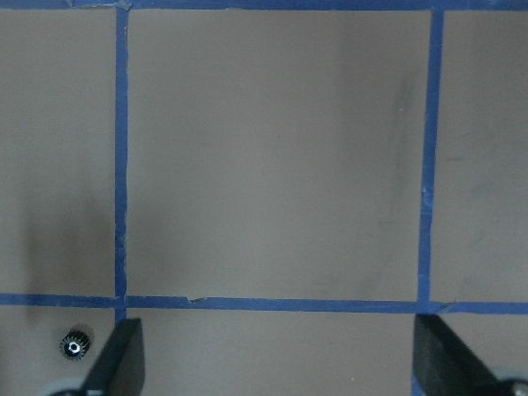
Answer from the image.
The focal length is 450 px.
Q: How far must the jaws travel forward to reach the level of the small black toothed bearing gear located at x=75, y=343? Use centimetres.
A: 19.4 cm.
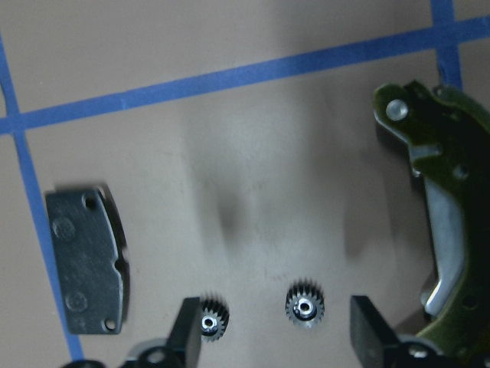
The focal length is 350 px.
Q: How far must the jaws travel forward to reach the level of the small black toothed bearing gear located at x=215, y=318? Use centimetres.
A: 4.0 cm.
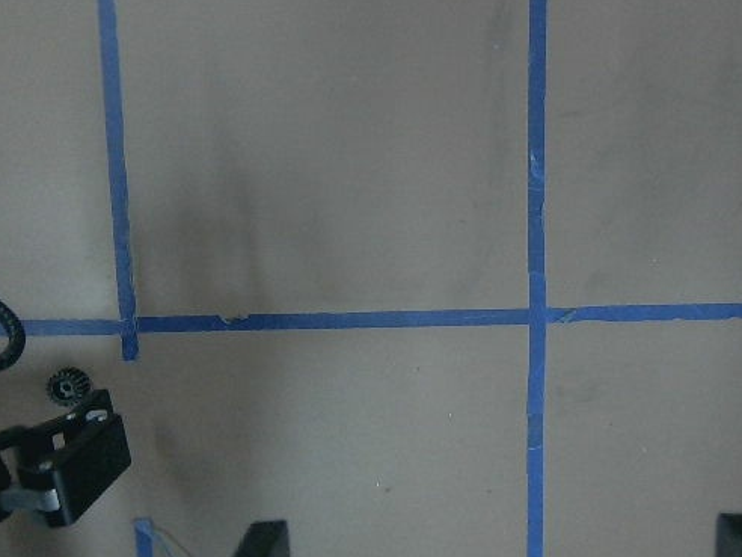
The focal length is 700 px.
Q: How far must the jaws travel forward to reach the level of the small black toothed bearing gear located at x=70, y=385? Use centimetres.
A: 25.9 cm.
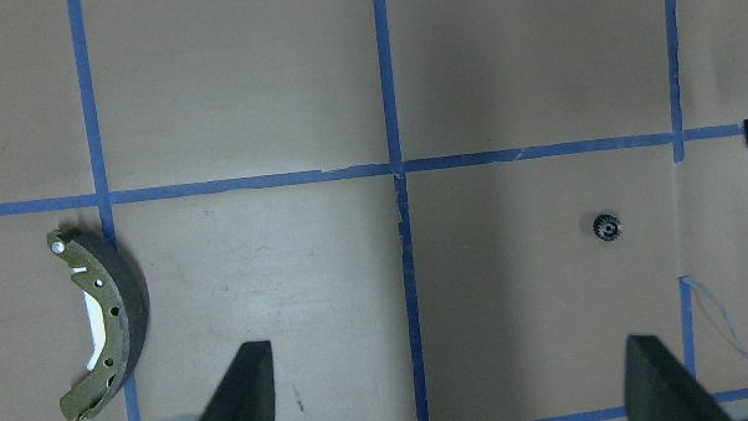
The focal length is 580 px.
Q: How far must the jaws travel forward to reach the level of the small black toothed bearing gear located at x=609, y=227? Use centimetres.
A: 32.9 cm.
